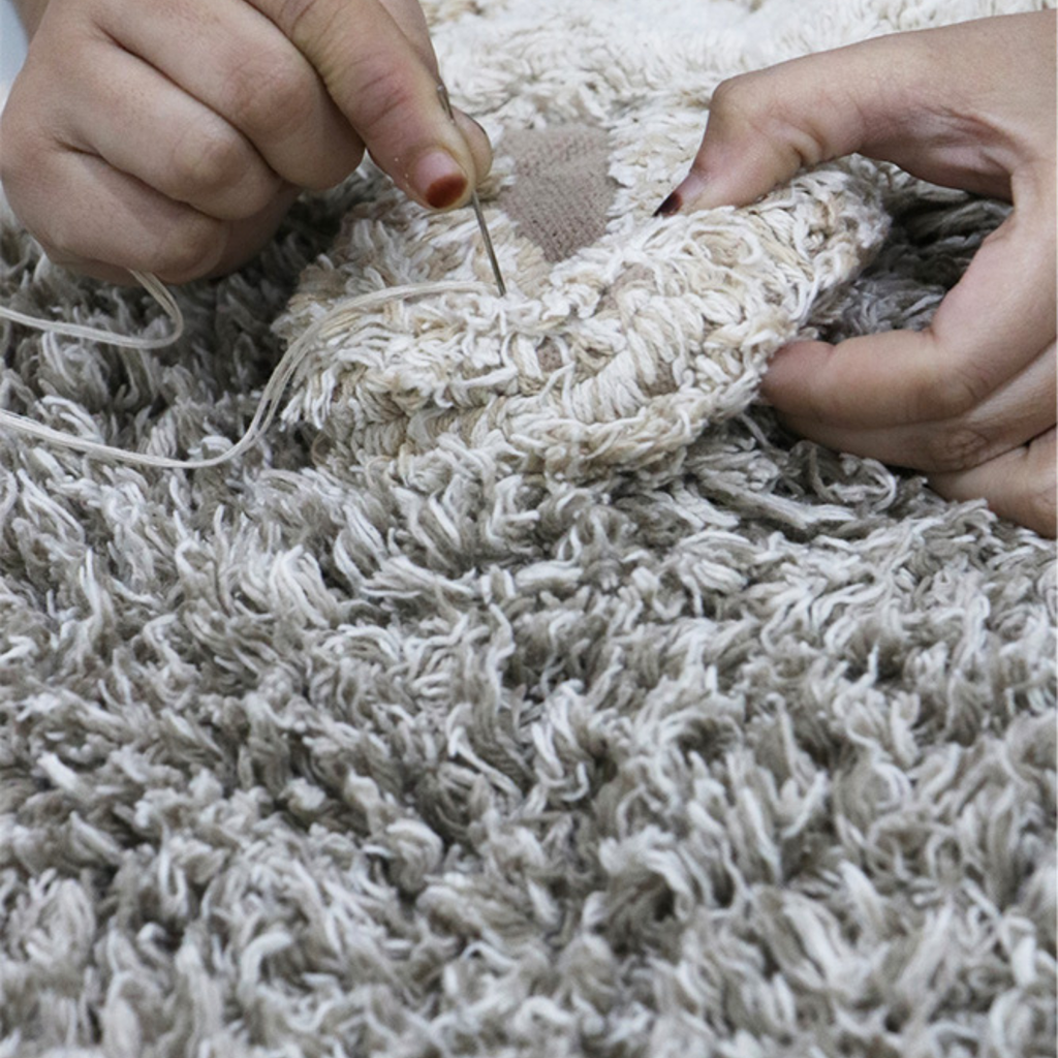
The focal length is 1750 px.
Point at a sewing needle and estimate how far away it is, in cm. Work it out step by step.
Location: (475, 204)
Edges: (439, 85), (502, 294)
Span in pixels = sqrt((502 - 439)^2 + (294 - 85)^2) = 218 px
True span ≈ 3.6 cm
Distance = focal length * true span / span in pixels = 1750 * 3.6 / 218 = 28.9 cm
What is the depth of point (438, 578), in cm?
26.5
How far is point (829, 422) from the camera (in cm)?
27.8
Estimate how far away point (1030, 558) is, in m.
0.262
